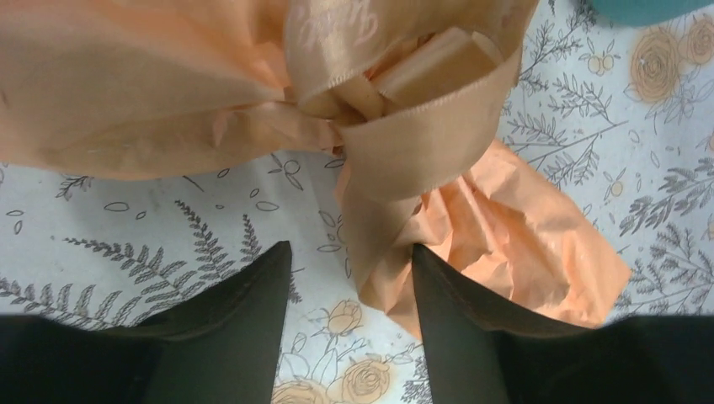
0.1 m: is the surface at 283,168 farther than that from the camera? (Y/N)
Y
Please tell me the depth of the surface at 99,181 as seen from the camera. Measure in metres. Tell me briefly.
Depth: 0.142 m.
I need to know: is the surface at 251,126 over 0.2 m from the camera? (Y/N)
N
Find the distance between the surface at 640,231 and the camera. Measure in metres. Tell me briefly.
Depth: 0.234 m.
